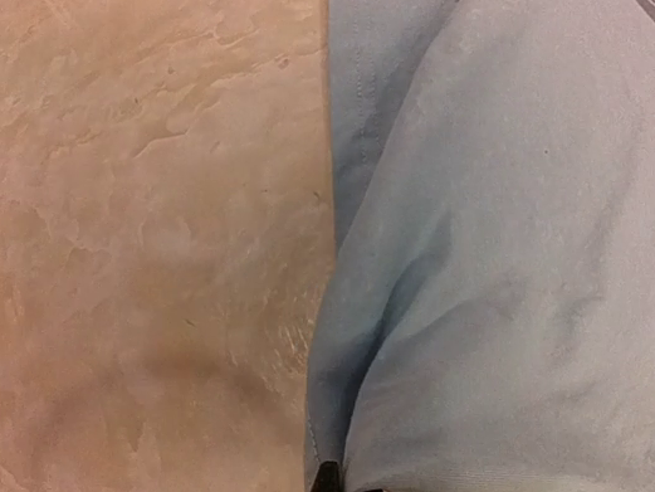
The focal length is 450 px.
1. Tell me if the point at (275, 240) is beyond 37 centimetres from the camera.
no
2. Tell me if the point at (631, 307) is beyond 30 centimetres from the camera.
no
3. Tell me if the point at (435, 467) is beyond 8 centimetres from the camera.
yes
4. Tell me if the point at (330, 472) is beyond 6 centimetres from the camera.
yes
